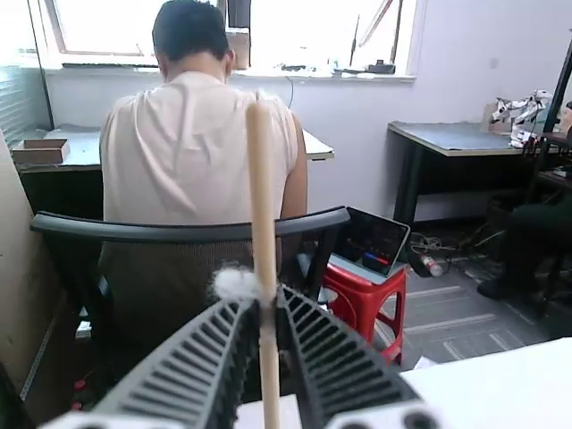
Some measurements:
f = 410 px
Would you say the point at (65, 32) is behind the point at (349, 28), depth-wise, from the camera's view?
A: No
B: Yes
A: No
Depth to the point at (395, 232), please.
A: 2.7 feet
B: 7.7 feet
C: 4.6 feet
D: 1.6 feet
C: 4.6 feet
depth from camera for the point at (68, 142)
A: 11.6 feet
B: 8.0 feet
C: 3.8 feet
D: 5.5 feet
D: 5.5 feet
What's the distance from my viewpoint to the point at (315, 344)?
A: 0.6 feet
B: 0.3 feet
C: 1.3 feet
B: 0.3 feet
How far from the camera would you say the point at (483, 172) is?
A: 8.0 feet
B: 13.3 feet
A: 8.0 feet
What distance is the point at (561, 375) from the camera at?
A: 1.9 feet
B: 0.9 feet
A: 1.9 feet
